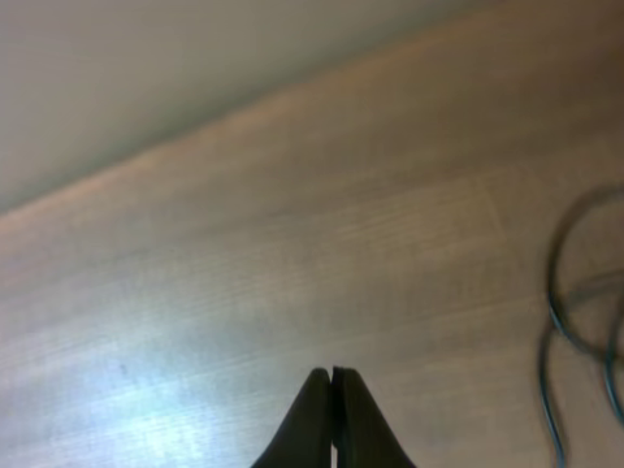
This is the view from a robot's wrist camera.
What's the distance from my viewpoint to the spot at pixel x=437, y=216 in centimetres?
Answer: 28.3 centimeters.
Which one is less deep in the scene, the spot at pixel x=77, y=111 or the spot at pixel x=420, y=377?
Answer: The spot at pixel x=420, y=377.
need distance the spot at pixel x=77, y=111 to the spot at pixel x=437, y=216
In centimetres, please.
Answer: 30.5 centimeters.
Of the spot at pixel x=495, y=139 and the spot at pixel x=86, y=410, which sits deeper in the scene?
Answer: The spot at pixel x=86, y=410.
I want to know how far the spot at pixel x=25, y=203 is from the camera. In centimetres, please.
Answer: 43.6 centimeters.
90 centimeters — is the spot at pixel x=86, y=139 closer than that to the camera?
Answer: Yes.
